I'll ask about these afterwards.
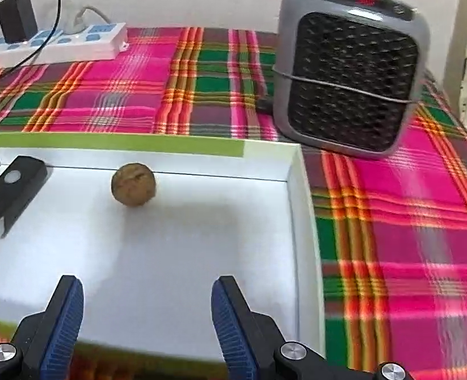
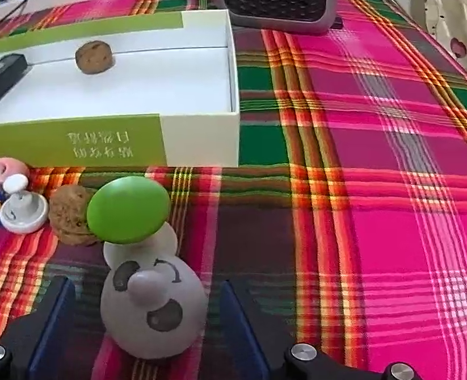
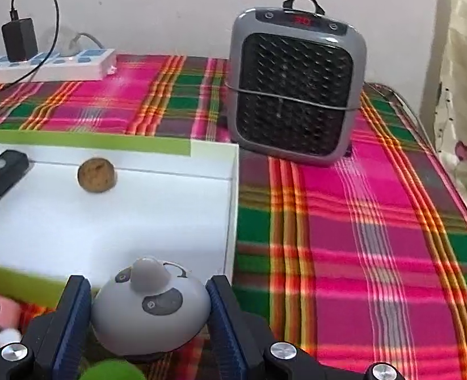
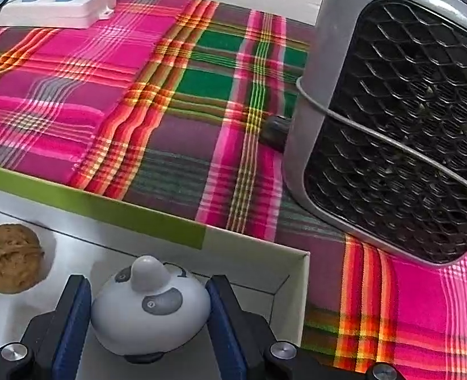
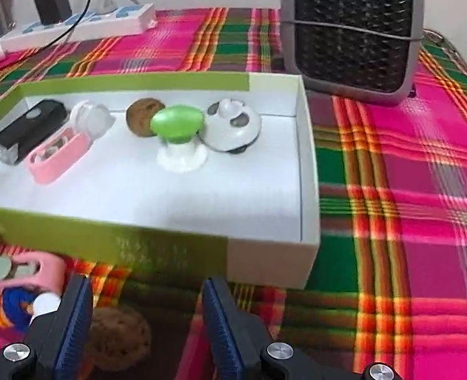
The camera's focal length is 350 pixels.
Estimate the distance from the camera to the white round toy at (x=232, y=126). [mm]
224
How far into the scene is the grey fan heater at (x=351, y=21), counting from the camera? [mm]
234
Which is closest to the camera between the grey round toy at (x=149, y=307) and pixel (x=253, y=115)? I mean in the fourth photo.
grey round toy at (x=149, y=307)
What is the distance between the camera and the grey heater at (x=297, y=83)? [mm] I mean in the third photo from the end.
277
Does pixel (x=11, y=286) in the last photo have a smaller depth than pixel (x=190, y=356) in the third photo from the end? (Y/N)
Y
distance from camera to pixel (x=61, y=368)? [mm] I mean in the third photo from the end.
66
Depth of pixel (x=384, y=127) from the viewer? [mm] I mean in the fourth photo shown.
124
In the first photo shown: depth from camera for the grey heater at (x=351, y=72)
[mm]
235
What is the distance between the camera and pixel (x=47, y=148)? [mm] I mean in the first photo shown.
237
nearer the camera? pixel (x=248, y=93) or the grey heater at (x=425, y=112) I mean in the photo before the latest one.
grey heater at (x=425, y=112)
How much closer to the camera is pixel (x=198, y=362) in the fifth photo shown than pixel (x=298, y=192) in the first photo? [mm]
86
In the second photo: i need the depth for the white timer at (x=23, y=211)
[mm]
144
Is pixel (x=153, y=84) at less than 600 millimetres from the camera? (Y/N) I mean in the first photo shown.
Y
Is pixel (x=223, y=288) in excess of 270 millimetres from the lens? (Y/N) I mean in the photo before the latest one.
N
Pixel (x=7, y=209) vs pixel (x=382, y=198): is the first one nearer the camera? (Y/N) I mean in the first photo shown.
Y
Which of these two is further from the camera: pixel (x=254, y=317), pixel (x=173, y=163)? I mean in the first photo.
pixel (x=173, y=163)
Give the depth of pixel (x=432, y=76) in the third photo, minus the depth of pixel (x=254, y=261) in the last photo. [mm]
444
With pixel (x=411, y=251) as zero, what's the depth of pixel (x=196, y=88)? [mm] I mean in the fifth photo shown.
76
